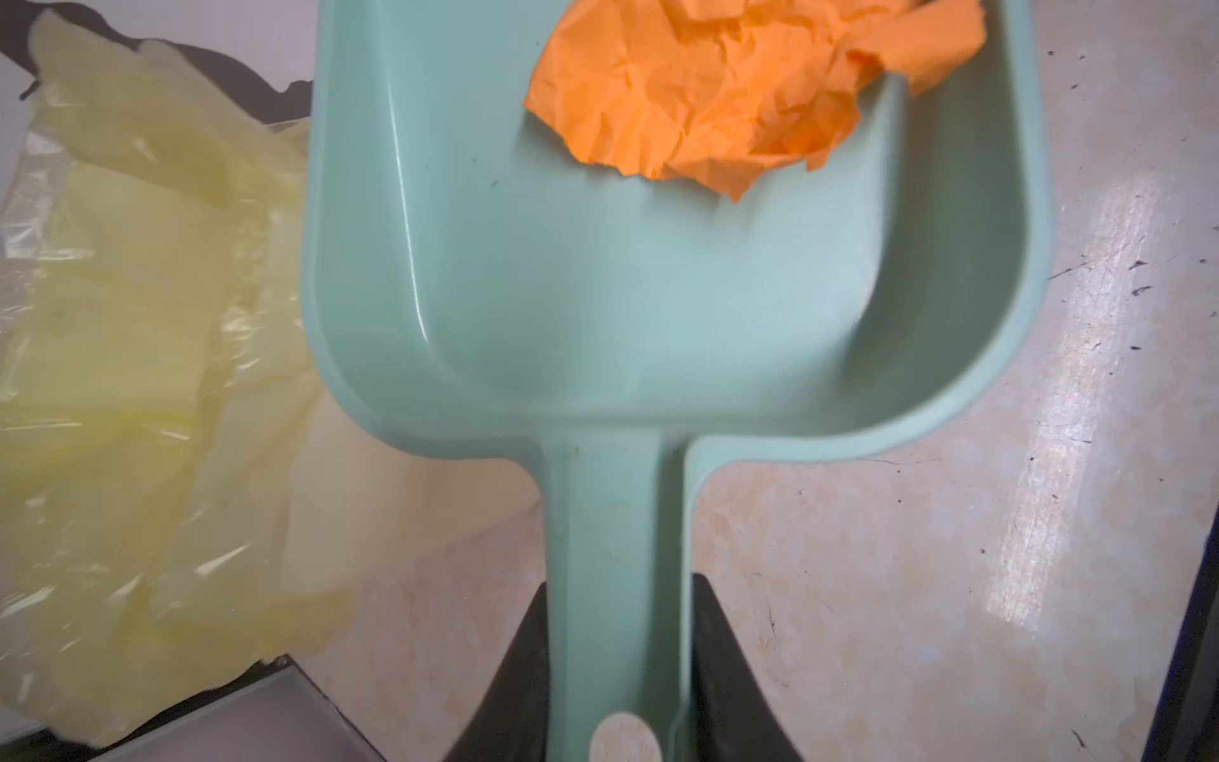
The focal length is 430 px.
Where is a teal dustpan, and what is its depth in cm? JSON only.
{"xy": [581, 321], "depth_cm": 10.8}
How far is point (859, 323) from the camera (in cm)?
9.5
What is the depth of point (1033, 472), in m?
0.254
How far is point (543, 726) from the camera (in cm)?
7.0
